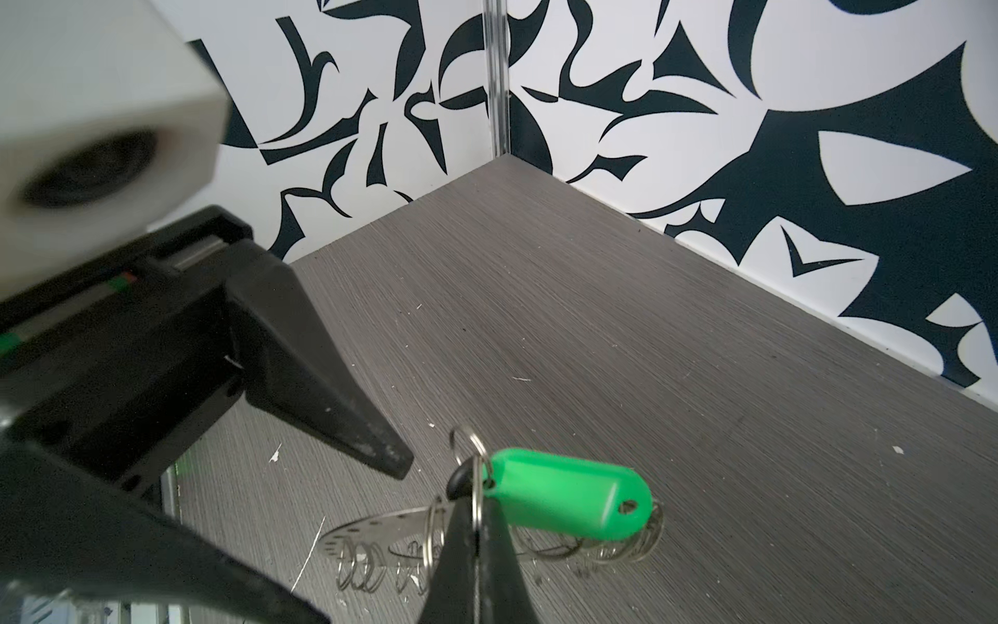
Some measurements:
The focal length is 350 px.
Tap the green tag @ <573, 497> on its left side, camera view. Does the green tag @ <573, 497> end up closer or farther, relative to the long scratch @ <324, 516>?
farther
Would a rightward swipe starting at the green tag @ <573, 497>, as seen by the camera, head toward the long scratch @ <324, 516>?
no
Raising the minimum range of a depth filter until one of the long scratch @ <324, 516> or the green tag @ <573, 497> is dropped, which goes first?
the green tag
